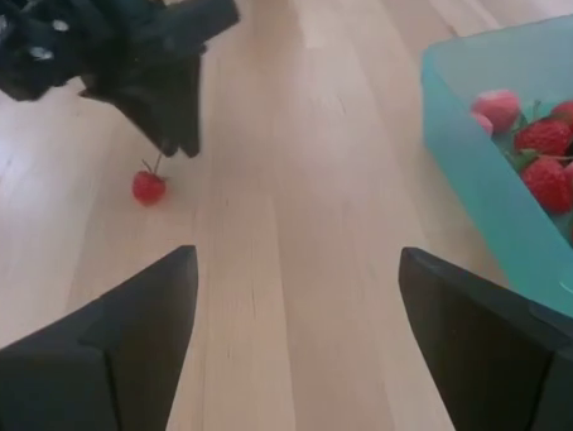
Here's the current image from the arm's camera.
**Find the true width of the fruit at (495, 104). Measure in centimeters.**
The fruit at (495, 104): about 3.0 centimeters.

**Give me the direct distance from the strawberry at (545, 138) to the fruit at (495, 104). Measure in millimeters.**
Approximately 43 millimeters.

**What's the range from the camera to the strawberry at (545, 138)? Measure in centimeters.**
Maybe 26.1 centimeters.

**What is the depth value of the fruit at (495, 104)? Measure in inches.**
Roughly 11.4 inches from the viewpoint.

